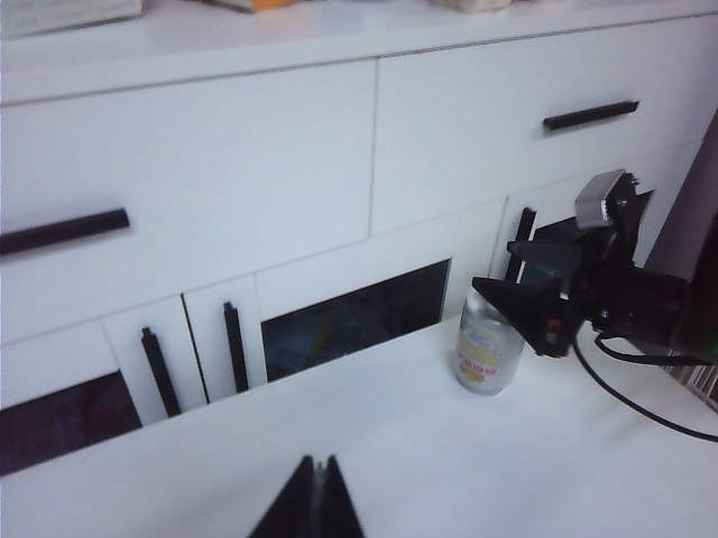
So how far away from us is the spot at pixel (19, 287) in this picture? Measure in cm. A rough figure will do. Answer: About 40 cm
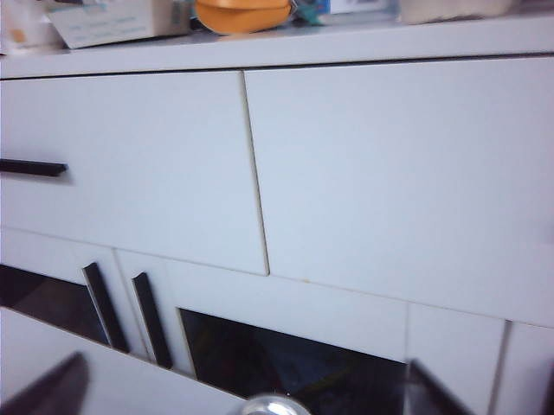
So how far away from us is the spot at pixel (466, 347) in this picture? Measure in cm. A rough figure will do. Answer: About 32 cm
